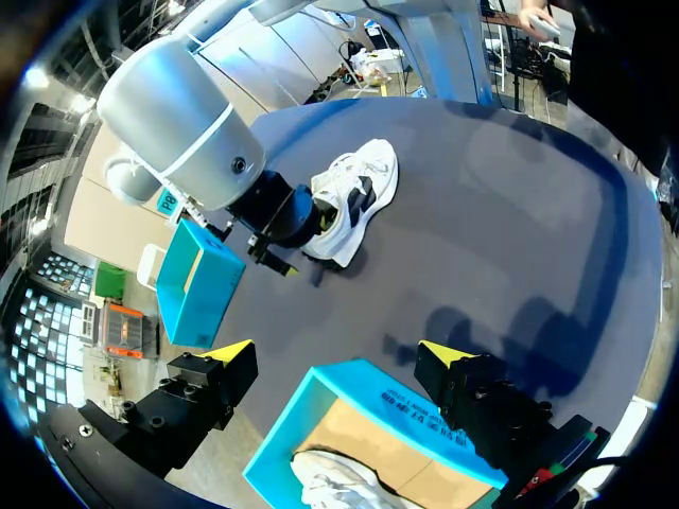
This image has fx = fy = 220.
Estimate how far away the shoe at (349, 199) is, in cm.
41.2
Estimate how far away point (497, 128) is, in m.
0.341
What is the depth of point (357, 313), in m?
0.392
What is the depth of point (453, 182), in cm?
36.9
